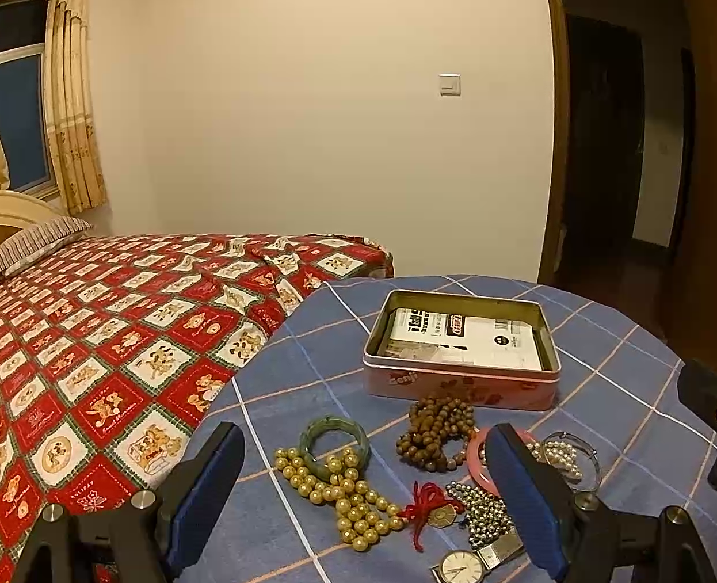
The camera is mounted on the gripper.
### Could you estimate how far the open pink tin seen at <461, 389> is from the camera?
32.3 cm

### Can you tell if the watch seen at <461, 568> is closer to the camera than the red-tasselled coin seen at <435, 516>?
yes

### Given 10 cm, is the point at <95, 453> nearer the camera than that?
no

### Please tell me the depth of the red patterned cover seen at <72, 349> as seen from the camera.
45.0 cm

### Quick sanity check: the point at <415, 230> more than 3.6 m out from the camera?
no

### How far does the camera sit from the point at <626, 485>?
20.5 cm

